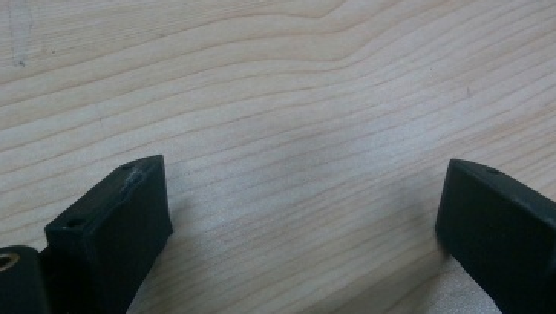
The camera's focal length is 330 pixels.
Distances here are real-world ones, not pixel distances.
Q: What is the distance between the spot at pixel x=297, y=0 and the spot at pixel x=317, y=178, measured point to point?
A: About 8.6 cm.
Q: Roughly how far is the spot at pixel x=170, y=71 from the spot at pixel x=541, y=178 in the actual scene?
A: About 13.6 cm.
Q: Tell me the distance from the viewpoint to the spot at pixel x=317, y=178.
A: About 10.9 cm.
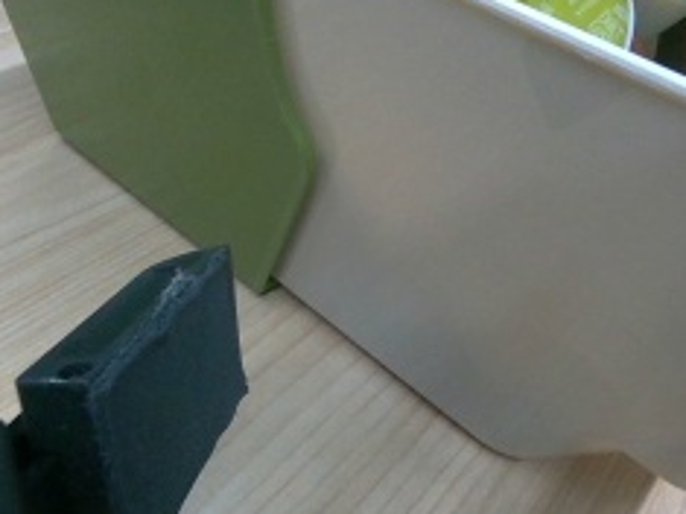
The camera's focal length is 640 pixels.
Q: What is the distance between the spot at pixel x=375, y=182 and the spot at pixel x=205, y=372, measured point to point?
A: About 5.3 cm.
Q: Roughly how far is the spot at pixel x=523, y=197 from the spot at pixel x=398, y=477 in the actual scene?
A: About 9.1 cm.
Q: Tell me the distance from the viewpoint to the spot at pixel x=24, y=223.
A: About 22.7 cm.
